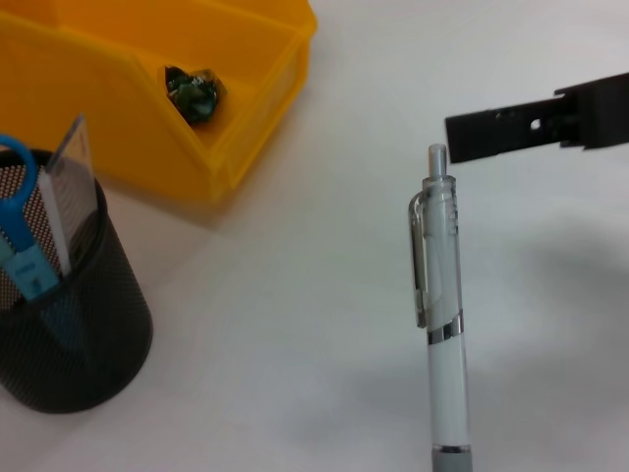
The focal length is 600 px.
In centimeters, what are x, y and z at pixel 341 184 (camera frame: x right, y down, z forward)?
(2.2, -3.5, 38.5)

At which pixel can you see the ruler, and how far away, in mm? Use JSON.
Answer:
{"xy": [68, 188], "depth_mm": 203}

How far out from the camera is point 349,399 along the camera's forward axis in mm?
304

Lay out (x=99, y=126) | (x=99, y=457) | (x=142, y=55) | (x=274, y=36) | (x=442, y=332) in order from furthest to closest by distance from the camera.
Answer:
(x=142, y=55), (x=274, y=36), (x=99, y=126), (x=99, y=457), (x=442, y=332)

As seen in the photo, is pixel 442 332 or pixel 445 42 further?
pixel 445 42

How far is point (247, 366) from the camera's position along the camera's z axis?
1.028 ft

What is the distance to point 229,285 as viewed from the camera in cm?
34.1

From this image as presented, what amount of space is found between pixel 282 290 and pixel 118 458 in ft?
0.39

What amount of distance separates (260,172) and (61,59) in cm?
13.9

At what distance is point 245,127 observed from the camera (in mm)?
333

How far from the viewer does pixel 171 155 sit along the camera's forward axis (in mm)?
321

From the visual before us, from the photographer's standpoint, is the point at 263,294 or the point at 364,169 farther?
the point at 364,169

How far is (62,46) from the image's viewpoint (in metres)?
0.28

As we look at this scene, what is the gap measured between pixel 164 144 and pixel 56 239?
4.50 inches

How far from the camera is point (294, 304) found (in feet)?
1.10

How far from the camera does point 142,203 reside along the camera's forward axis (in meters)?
0.37

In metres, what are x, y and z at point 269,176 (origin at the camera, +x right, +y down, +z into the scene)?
(-0.025, -0.040, 0.387)

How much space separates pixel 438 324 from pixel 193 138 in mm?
155
